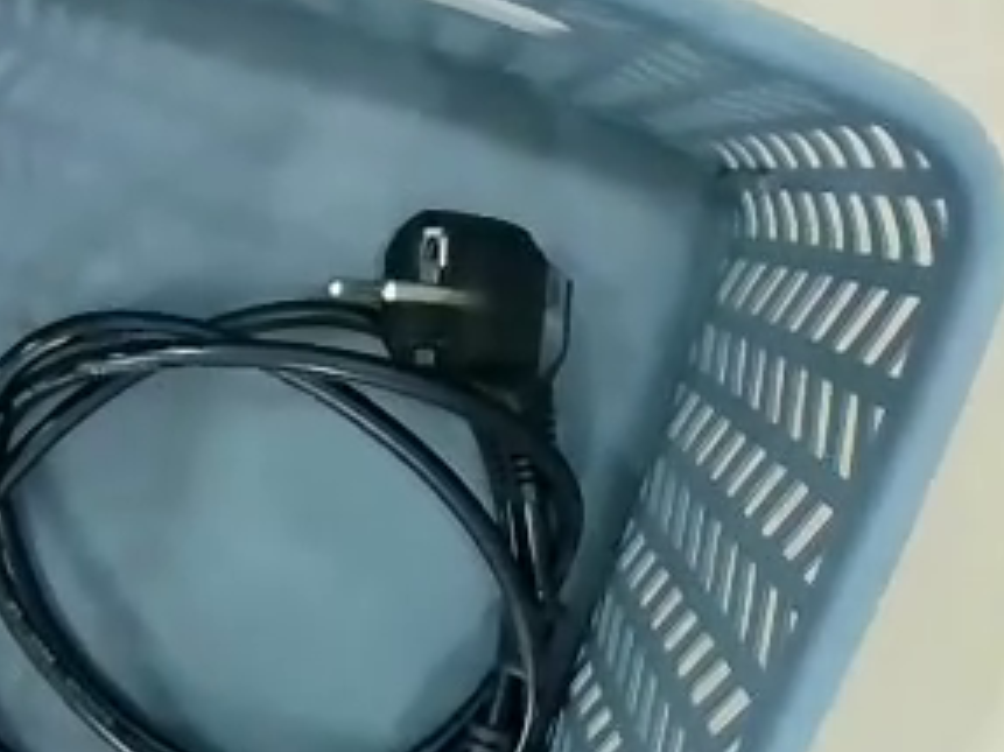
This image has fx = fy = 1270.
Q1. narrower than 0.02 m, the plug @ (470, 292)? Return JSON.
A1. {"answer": false}

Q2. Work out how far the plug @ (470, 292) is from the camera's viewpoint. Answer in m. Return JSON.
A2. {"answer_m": 0.261}

